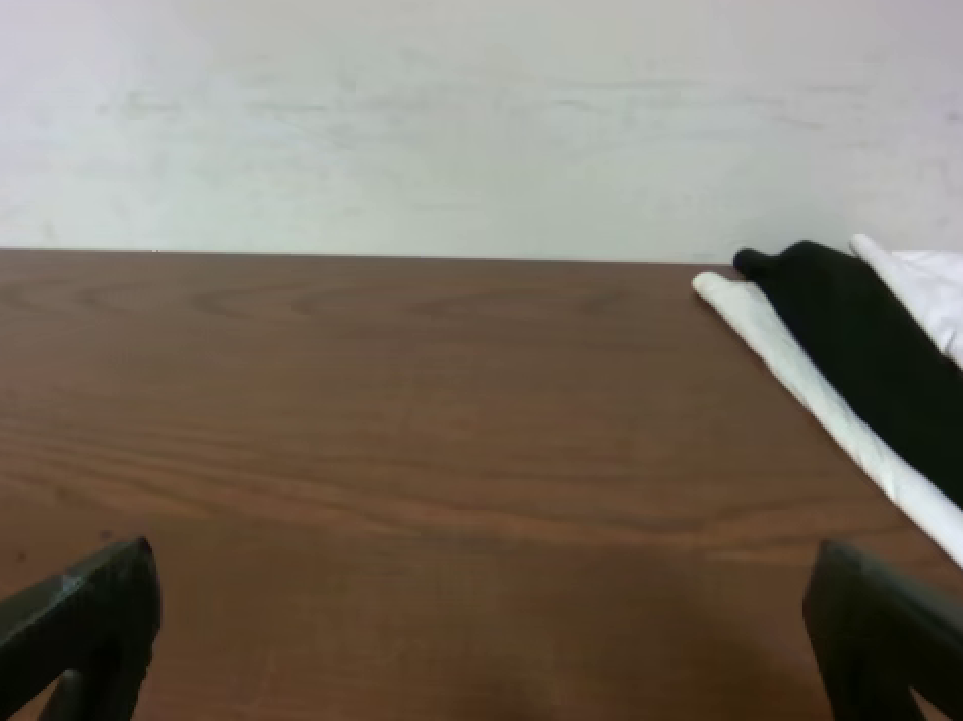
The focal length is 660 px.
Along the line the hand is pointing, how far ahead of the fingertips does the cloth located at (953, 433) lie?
Approx. 23.5 cm.

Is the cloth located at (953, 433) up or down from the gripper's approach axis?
You'd move down.

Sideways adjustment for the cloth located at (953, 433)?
Approximately 25.6 cm right.

